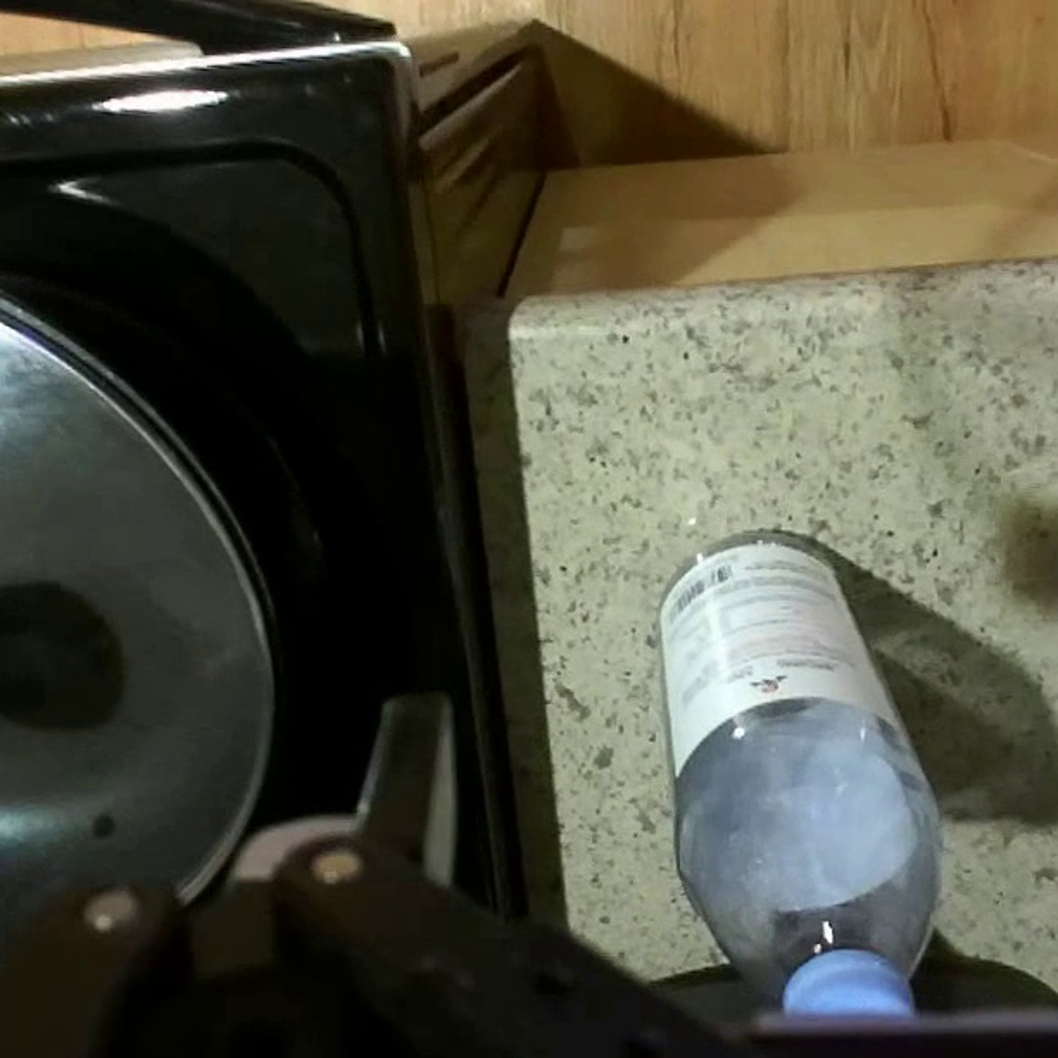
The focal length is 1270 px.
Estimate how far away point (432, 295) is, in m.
0.456
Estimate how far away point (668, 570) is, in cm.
52.6
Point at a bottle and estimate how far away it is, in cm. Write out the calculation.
Location: (806, 817)
Endpoints: (675, 783), (918, 766)
Size in the image = √((918 - 675)² + (783 - 766)²) = 244 px
Actual size ≈ 7.2 cm
Distance = focal length × actual size / size in the image = 1270 × 7.2 / 244 = 37.5 cm
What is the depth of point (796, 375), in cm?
49.2
